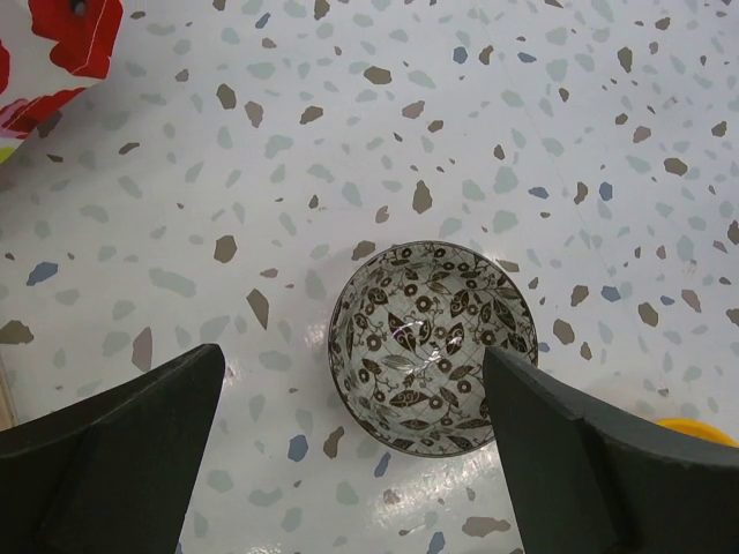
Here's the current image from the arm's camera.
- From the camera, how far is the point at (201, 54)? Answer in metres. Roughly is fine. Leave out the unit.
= 0.32
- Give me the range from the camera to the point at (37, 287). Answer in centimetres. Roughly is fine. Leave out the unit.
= 27
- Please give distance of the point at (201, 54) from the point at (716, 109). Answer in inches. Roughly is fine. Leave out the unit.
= 17
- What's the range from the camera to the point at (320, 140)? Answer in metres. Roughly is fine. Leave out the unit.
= 0.32
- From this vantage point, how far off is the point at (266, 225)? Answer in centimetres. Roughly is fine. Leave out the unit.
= 30
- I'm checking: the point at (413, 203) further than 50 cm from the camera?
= Nope.
